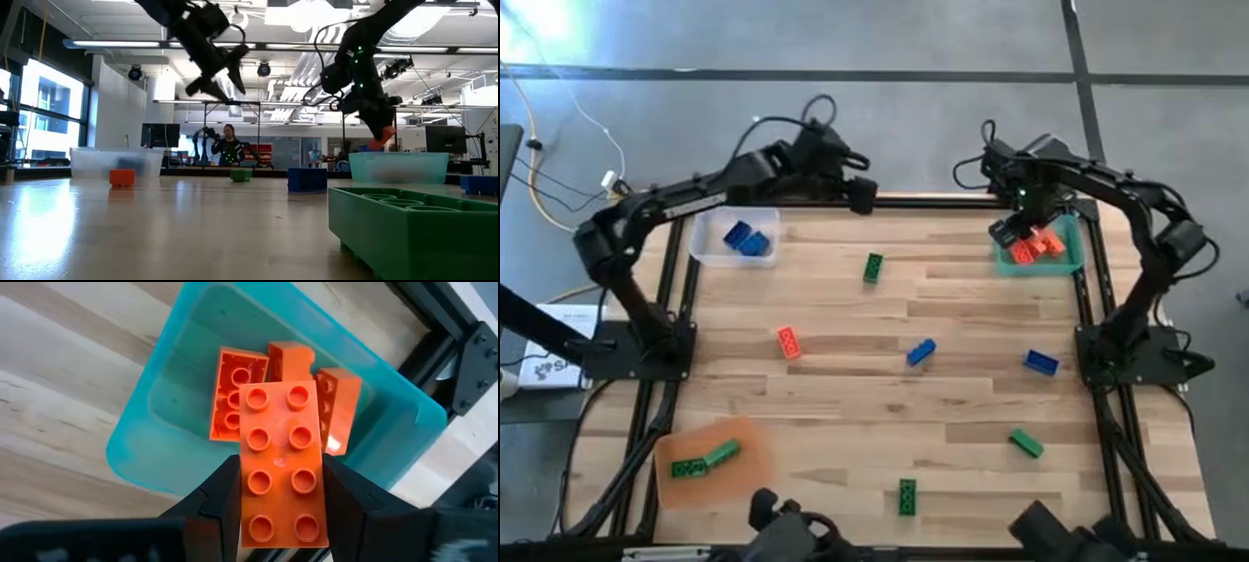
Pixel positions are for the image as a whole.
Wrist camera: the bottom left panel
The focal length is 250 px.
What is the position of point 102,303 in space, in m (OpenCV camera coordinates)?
(-0.095, -0.074, 0.157)

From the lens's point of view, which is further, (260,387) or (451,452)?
(451,452)

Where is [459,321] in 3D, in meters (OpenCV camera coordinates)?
(0.161, -0.079, 0.195)

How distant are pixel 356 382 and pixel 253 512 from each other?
12.4 cm

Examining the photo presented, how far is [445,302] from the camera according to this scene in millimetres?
186

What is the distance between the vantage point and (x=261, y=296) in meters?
0.171

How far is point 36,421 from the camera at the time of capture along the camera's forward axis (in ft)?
0.583

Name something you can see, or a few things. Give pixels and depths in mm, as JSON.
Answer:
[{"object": "orange block", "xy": [281, 457], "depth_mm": 94}]

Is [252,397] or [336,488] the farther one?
[252,397]

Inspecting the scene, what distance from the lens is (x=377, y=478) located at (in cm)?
21.2

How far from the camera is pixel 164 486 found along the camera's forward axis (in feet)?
0.732

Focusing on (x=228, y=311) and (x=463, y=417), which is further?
(x=463, y=417)

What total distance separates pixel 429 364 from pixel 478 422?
0.138 meters

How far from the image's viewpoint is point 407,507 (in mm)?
63

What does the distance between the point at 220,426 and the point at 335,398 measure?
8.1 cm

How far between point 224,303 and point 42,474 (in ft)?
0.629

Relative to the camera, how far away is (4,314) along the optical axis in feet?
0.488

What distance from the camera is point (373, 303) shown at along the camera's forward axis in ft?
0.634
